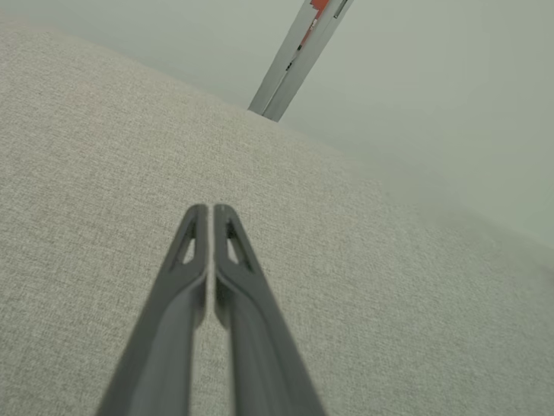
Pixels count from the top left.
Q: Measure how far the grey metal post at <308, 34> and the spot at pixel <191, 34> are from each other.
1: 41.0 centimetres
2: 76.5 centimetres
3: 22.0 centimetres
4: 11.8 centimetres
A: 3
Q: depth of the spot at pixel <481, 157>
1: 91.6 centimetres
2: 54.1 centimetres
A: 1
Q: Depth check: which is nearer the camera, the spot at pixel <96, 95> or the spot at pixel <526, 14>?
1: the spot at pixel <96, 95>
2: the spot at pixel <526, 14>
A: 1
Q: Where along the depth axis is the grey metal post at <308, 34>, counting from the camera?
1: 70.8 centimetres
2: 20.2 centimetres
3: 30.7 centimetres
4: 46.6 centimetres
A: 1
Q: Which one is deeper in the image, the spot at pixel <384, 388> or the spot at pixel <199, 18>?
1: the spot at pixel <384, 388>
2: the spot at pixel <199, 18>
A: 2
